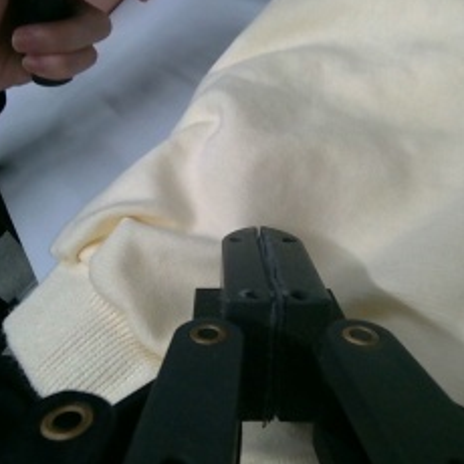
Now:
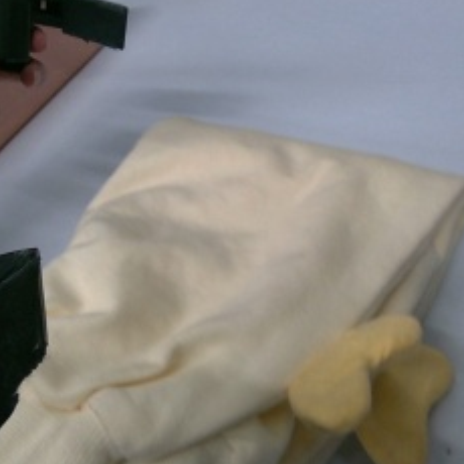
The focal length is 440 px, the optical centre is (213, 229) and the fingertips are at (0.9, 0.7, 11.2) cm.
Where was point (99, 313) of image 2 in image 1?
[217, 239]
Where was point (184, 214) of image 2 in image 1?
[345, 91]
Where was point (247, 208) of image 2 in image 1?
[447, 92]
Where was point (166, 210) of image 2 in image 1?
[318, 82]
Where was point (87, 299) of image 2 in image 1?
[203, 213]
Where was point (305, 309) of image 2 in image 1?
out of view
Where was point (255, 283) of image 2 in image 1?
[447, 217]
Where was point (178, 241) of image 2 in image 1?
[334, 134]
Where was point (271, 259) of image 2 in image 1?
out of view
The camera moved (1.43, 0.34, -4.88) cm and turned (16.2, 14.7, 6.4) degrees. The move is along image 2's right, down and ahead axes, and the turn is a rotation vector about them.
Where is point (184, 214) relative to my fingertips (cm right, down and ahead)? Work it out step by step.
In image 1: (345, 91)
Lens distortion: small
Corrected for the turn = (345, 91) rotated by (-16.2, -14.7, -6.4) degrees = (217, 216)
Shift in x = 217 - 184 = 33 px
Pixels from centre = 217 - 213 = 4 px
Depth = (focal length × move right - pixels from centre × move ahead) / shift = (440 × 1.43 - 4 × (-4.88)) / 33 = (629.2 - (-19.52)) / 33 = 648.72 / 33 = 19.7 cm
Right of the camera = (x - centre x) × depth / focal length = (184 - 213) × 19.7 / 440 = -1.3 cm
Down from the camera = (y - centre y) × depth / focal length = (214 - 229) × 19.7 / 440 = -0.7 cm
Offset = (right, down, depth) - fingertips = (-1.3, -0.7, 19.7) - (0.9, 0.7, 11.2) = (-2.2, -1.4, 8.5) cm
Between the fingers? no
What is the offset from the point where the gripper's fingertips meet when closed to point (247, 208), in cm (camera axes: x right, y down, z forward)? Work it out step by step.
In image 1: (447, 92)
Lens distortion: small
Corrected for the turn = (447, 92) rotated by (-16.2, -14.7, -6.4) degrees = (302, 211)
Shift in x = 302 - 247 = 55 px
Pixels from centre = 302 - 213 = 89 px
Depth = (focal length × move right - pixels from centre × move ahead) / shift = (440 × 1.43 - 89 × (-4.88)) / 55 = (629.2 - (-434.32)) / 55 = 1063.52 / 55 = 19.3 cm
Right of the camera = (x - centre x) × depth / focal length = (247 - 213) × 19.3 / 440 = 1.5 cm
Down from the camera = (y - centre y) × depth / focal length = (208 - 229) × 19.3 / 440 = -0.9 cm
Offset = (right, down, depth) - fingertips = (1.5, -0.9, 19.3) - (0.9, 0.7, 11.2) = (0.6, -1.6, 8.1) cm
Between the fingers? no
